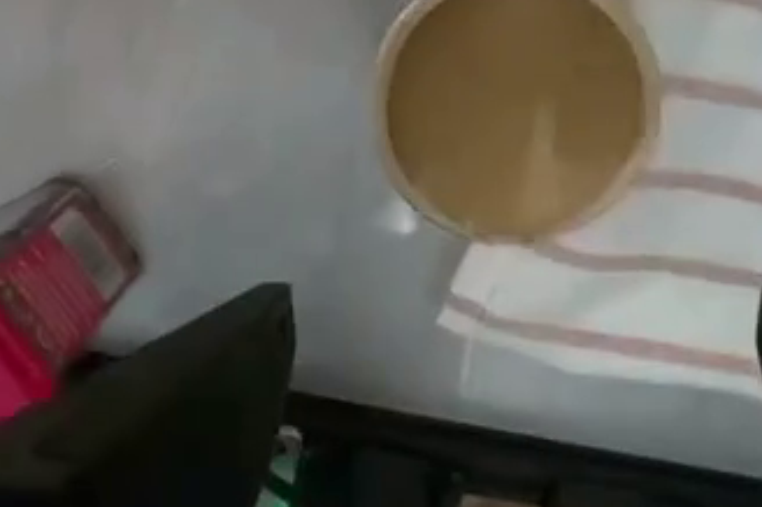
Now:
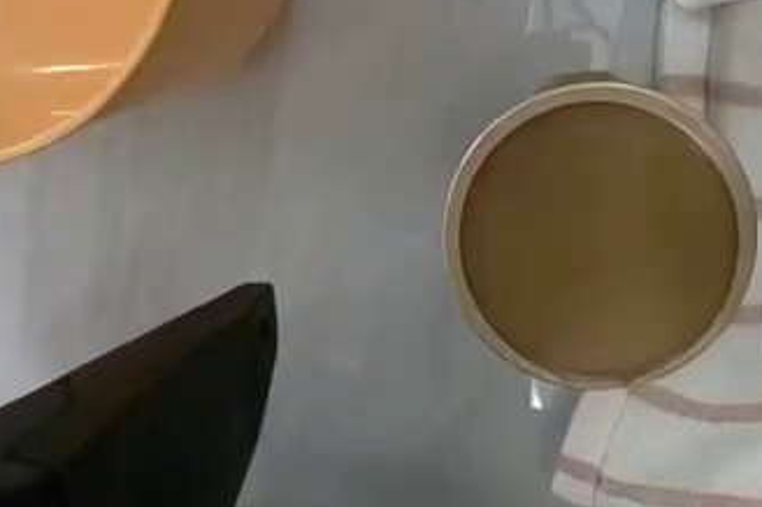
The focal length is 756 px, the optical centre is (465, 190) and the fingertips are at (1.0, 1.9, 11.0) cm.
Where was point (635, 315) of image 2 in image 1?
[543, 183]
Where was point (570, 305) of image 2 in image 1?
[486, 172]
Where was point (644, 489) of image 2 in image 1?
[520, 324]
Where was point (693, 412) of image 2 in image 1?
[572, 261]
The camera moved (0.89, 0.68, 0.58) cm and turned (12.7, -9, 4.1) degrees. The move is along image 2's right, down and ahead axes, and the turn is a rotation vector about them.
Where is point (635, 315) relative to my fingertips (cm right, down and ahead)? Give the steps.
Same point in image 1: (543, 183)
Lens distortion: small
With the camera's turn undone = (543, 183) rotated by (-12.7, 9, -4.1) degrees = (675, 345)
Parallax in x = 675 - 635 = 40 px
Pixels from centre = 675 - 465 = 210 px
Depth = (focal length * move right - pixels from centre * move ahead) / parallax = (756 * 0.89 - 210 * 0.58) / 40 = (672.84 - 121.8) / 40 = 551.04 / 40 = 13.8 cm
Right of the camera = (x - centre x) * depth / focal length = (635 - 465) * 13.8 / 756 = 3.1 cm
Down from the camera = (y - centre y) * depth / focal length = (315 - 190) * 13.8 / 756 = 2.3 cm
Offset = (right, down, depth) - fingertips = (3.1, 2.3, 13.8) - (1.0, 1.9, 11.0) = (2.1, 0.4, 2.8) cm
Would the fingertips close on that exact spot? no
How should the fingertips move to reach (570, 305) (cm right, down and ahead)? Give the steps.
Same point in image 1: (486, 172)
Lens distortion: small
With the camera's turn undone = (486, 172) rotated by (-12.7, 9, -4.1) degrees = (613, 337)
Parallax in x = 613 - 570 = 43 px
Pixels from centre = 613 - 465 = 148 px
Depth = (focal length * move right - pixels from centre * move ahead) / parallax = (756 * 0.89 - 148 * 0.58) / 43 = (672.84 - 85.84) / 43 = 587 / 43 = 13.7 cm
Right of the camera = (x - centre x) * depth / focal length = (570 - 465) * 13.7 / 756 = 1.9 cm
Down from the camera = (y - centre y) * depth / focal length = (305 - 190) * 13.7 / 756 = 2.1 cm
Offset = (right, down, depth) - fingertips = (1.9, 2.1, 13.7) - (1.0, 1.9, 11.0) = (0.9, 0.2, 2.7) cm
Would the fingertips close on that exact spot? no
